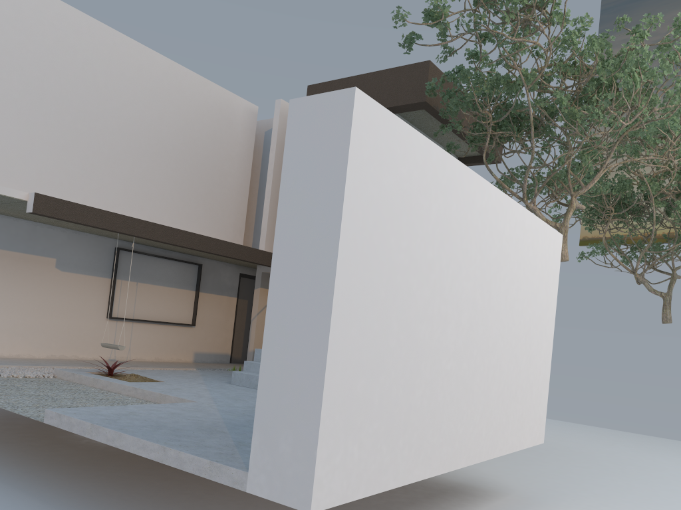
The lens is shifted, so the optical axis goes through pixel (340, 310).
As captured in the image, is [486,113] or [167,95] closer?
[486,113]

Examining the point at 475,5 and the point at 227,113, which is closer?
the point at 475,5

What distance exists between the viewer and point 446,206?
4.25 metres

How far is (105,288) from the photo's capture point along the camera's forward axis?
10438mm

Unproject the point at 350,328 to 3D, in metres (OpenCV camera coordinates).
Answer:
(0.06, 0.10, 3.36)

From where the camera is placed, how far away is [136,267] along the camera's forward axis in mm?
10904

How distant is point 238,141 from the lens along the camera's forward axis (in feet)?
41.9

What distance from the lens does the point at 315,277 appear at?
10.8 feet

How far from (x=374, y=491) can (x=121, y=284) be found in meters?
8.30

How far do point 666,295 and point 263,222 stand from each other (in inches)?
367

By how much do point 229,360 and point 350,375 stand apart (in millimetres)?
9933

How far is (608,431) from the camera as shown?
13695 millimetres

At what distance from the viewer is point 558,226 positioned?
8577 mm

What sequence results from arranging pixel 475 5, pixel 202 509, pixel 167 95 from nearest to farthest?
pixel 202 509 < pixel 475 5 < pixel 167 95

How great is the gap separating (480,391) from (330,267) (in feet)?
7.65

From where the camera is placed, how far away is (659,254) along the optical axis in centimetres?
1438

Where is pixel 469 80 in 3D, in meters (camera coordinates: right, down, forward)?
(1.76, -3.15, 8.03)

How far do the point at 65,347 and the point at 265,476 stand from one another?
778cm

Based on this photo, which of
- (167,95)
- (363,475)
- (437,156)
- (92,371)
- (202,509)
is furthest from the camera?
(167,95)

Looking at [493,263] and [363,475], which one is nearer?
[363,475]

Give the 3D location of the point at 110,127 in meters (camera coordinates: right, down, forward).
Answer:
(-4.04, -3.22, 10.33)

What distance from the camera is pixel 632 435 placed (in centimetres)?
1329

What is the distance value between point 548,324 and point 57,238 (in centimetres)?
779
